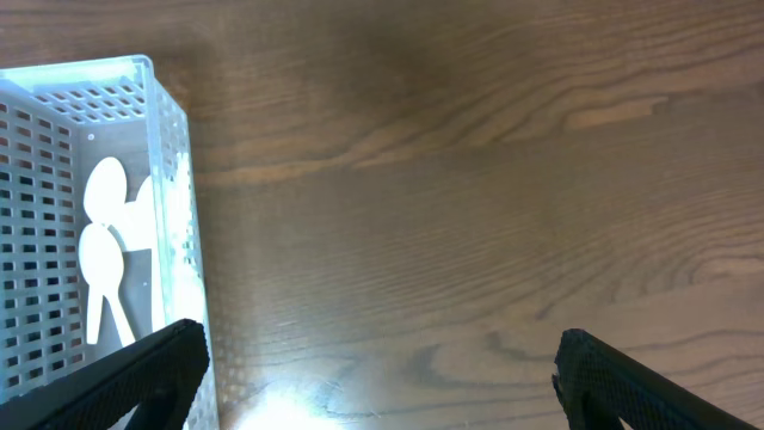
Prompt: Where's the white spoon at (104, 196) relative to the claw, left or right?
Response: Left

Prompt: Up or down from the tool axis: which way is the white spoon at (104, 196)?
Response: Down

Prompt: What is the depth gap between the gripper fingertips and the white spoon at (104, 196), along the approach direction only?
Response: 25.6 cm

